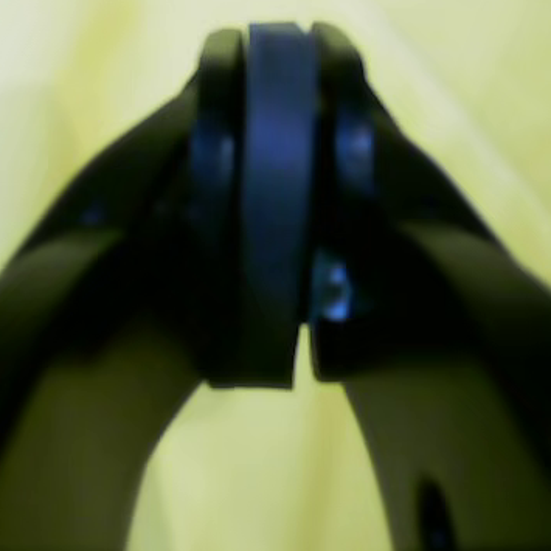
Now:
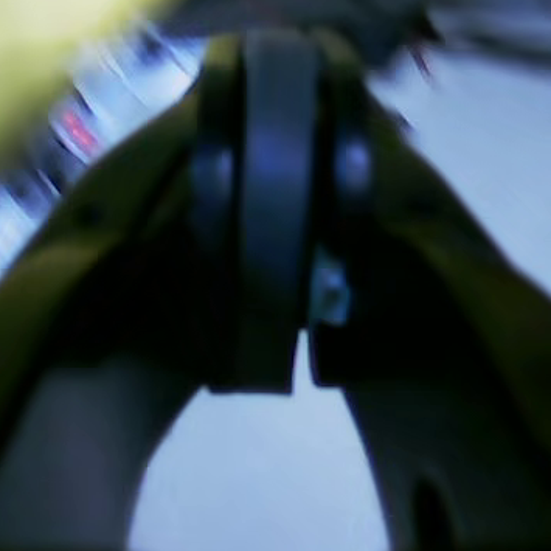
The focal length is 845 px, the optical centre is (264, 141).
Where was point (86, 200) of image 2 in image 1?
on the gripper
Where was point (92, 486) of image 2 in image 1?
on the gripper
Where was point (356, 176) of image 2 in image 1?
on the gripper
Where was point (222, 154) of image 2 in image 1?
on the gripper
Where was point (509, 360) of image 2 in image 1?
on the gripper
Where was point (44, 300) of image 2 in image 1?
on the gripper
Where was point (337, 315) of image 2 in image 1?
on the gripper
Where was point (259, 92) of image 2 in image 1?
on the gripper
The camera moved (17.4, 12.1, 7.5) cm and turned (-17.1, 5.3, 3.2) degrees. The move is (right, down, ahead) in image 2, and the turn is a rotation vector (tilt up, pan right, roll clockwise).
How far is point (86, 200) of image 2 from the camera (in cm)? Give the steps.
In image 1: it moves with the camera, so can't triangulate
Depth ≈ 9.2 cm
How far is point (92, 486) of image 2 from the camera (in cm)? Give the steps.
In image 1: it moves with the camera, so can't triangulate
Depth ≈ 7.9 cm
